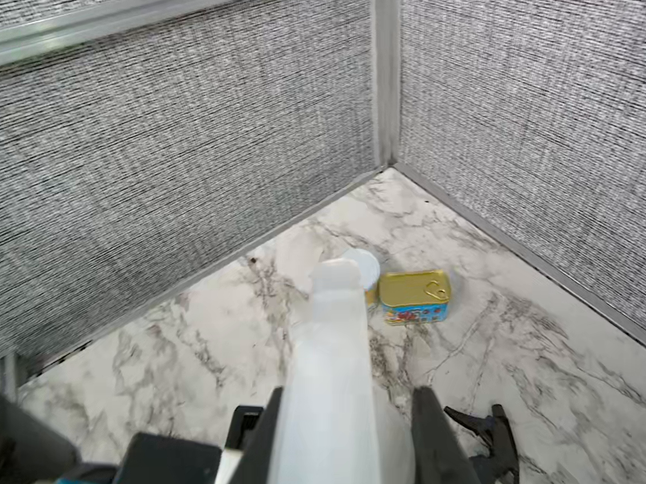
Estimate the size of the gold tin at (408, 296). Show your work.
True size ≈ 10.0 cm
Opposite edges: (379, 299), (450, 294)
Size in pixels = √((450 - 379)² + (299 - 294)²) = 71 px
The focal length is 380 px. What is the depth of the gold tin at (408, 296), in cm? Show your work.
Distance = focal length × true size / size in pixels = 380 × 10.0 / 71 = 53.5 cm
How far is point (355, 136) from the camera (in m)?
0.80
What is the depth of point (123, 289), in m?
0.64
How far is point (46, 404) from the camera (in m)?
0.52
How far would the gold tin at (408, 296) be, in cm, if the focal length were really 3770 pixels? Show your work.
Distance = focal length × true size / size in pixels = 3770 × 10.0 / 71 = 531.0 cm
